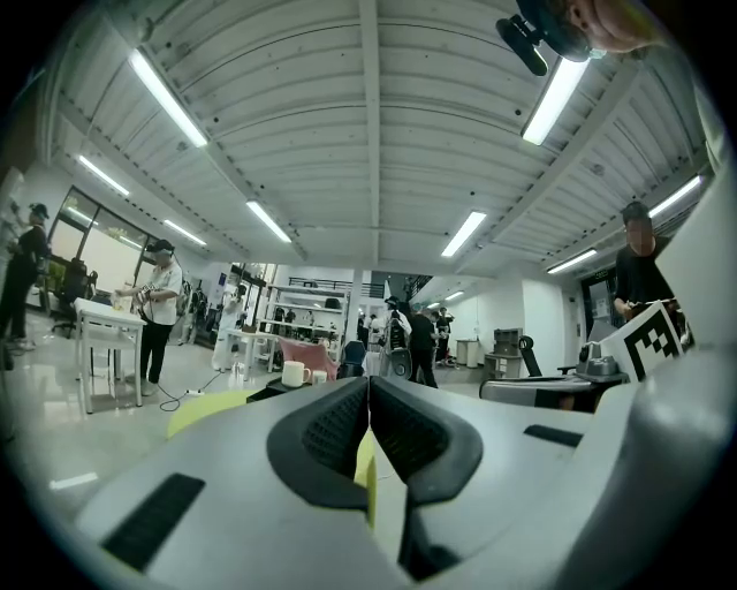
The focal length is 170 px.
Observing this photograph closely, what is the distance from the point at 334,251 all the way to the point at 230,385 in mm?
3552

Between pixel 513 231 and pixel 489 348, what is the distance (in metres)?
3.386

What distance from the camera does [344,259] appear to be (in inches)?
178.31

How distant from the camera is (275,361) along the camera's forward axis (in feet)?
11.318

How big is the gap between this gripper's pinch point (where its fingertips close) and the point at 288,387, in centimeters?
67.8

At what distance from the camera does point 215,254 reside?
417.7cm

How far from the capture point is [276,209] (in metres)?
2.734

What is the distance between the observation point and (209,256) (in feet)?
13.551

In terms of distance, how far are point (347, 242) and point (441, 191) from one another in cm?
226.7

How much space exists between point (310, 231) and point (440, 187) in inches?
100.88

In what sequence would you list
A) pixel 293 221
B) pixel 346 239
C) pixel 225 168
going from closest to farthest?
pixel 225 168, pixel 293 221, pixel 346 239

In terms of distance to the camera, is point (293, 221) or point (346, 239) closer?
point (293, 221)

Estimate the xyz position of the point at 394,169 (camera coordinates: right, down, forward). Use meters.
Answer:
(0.338, -1.517, 1.871)

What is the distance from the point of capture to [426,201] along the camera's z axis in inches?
91.84

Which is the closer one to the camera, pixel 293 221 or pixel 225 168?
pixel 225 168

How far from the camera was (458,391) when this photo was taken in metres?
3.241

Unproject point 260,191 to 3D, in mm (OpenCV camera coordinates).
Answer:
(-1667, -1607, 2284)

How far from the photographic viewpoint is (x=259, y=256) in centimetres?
446.6

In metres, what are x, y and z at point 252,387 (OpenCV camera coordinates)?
(-1.713, 1.417, 2.175)

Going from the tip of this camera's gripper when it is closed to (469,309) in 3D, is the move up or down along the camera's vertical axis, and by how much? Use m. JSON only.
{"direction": "down", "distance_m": 0.460}

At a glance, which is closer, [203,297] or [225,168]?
[225,168]

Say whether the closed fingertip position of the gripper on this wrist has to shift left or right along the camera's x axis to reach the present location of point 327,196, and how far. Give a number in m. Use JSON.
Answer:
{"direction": "left", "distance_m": 0.602}

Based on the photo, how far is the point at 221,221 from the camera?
117.42 inches

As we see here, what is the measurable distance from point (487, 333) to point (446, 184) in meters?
4.463

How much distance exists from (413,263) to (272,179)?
12.187ft

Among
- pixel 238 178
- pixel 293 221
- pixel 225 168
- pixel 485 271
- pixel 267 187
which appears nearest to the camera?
pixel 225 168

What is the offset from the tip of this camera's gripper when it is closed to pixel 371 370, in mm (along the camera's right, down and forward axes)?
(69, 1240, 2692)
